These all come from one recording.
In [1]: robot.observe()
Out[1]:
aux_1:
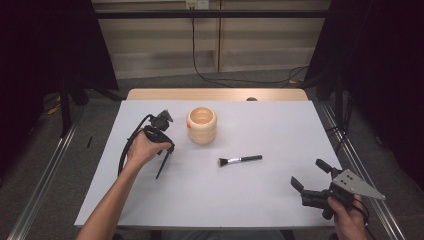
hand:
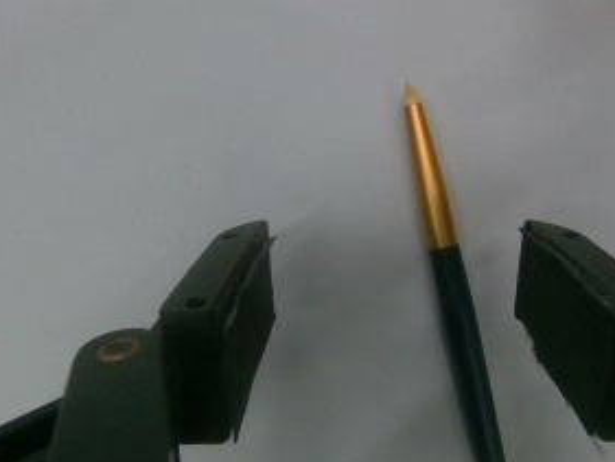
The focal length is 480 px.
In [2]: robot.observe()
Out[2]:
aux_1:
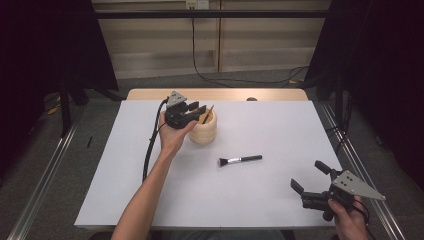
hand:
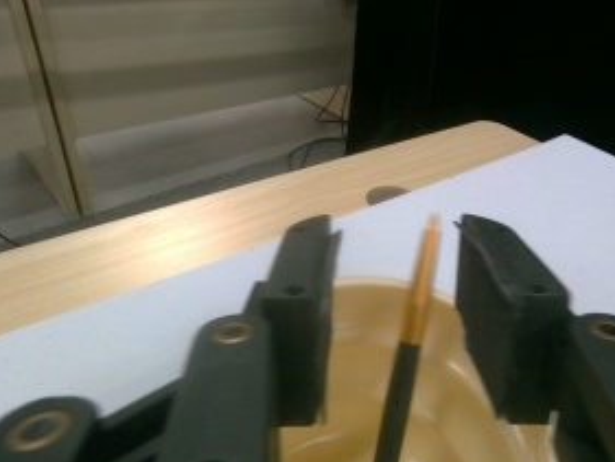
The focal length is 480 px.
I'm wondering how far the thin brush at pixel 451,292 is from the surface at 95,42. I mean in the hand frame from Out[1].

Straight line: 0.110 metres.

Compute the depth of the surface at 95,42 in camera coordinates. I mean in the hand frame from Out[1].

0.124 metres or so.

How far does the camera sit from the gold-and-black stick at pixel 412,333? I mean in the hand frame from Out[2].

It's 0.126 metres away.

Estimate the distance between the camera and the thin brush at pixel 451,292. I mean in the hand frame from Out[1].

It's 0.116 metres away.

